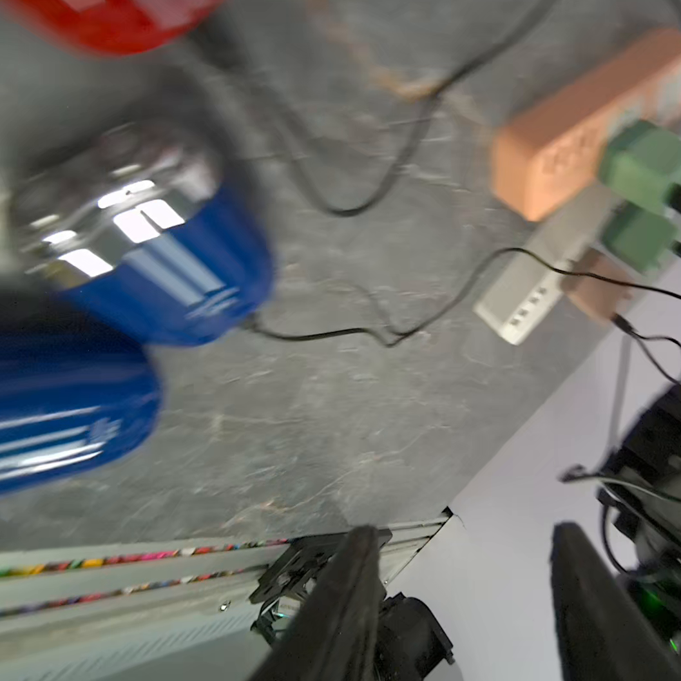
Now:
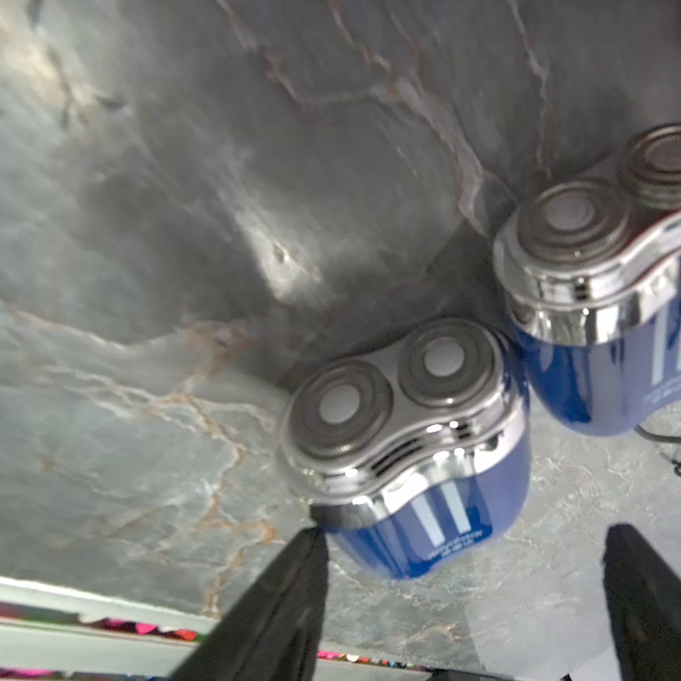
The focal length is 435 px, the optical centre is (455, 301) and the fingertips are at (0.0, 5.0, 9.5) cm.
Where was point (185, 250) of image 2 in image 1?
out of view
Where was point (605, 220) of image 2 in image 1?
[67, 195]
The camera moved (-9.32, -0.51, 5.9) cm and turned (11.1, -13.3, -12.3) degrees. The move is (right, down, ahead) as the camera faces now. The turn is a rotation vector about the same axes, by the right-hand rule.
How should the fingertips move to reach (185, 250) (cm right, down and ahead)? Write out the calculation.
Match in image 1: out of view, so can't triangulate
Depth by eye: about 7.8 cm
Right of the camera = (x - centre x) * depth / focal length = (185 - 455) * 7.8 / 435 = -4.8 cm
Down from the camera = (y - centre y) * depth / focal length = (250 - 301) * 7.8 / 435 = -0.9 cm
From the fingertips = (right, down, depth) - fingertips = (-4.8, -0.9, 7.8) - (0.0, 5.0, 9.5) = (-4.8, -5.9, -1.7) cm
Between the fingers? no
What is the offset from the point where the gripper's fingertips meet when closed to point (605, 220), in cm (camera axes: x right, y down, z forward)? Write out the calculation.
Match in image 1: (67, 195)
Lens distortion: small
Without the rotation = (67, 195) rotated by (-11.1, 13.3, 12.3) degrees = (246, 234)
Disparity in x = 246 - 605 = -359 px
Pixels from centre = 246 - 455 = -209 px
Depth = (focal length * move right - pixels from centre * move ahead) / disparity = (435 * (-9.32) - (-209) * 5.9) / (-359) = (-4054.2 - (-1233.1)) / (-359) = -2821.1 / (-359) = 7.9 cm
Right of the camera = (x - centre x) * depth / focal length = (605 - 455) * 7.9 / 435 = 2.7 cm
Down from the camera = (y - centre y) * depth / focal length = (220 - 301) * 7.9 / 435 = -1.5 cm
From the fingertips = (right, down, depth) - fingertips = (2.7, -1.5, 7.9) - (0.0, 5.0, 9.5) = (2.7, -6.5, -1.6) cm
Between the fingers? no
